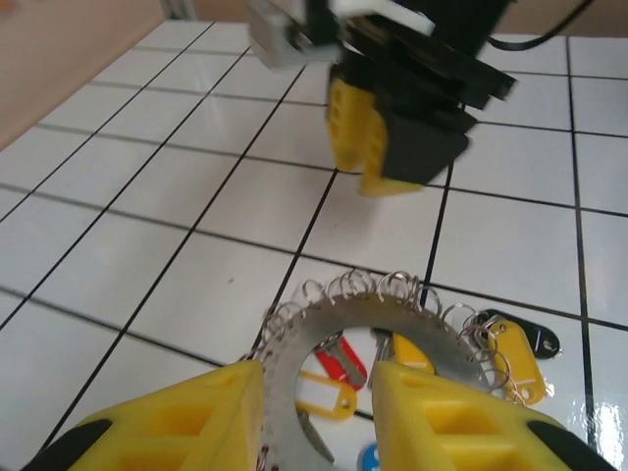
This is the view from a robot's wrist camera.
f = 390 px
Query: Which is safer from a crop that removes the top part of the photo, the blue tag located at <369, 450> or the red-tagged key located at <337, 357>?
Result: the blue tag
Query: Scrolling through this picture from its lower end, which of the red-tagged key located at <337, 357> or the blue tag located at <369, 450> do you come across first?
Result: the blue tag
